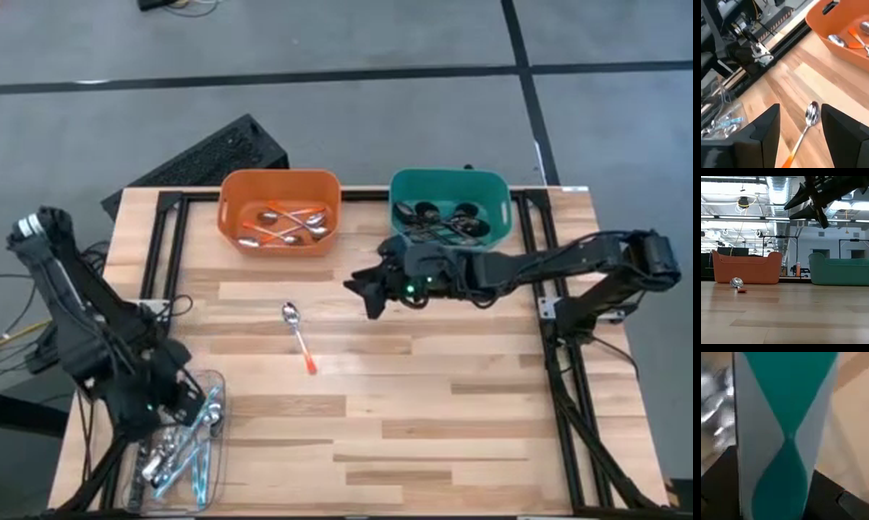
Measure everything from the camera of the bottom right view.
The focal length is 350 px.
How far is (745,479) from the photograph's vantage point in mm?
63

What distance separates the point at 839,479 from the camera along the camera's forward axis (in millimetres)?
316

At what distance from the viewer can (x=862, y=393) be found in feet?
0.983

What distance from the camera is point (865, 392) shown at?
0.300m

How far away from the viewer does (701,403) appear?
231 mm

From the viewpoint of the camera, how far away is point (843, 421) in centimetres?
29.9

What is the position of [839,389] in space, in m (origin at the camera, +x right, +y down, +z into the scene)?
(0.042, -0.038, 0.287)

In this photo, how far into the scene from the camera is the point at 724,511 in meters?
0.066

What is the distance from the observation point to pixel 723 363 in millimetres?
233

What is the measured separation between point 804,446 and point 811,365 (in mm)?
14

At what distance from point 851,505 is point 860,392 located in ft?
0.772

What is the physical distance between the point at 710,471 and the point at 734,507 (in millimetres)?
20

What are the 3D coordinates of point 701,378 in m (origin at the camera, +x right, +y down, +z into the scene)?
(-0.056, -0.038, 0.226)

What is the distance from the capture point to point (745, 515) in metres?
0.067

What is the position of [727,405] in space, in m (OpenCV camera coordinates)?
(-0.041, -0.021, 0.242)
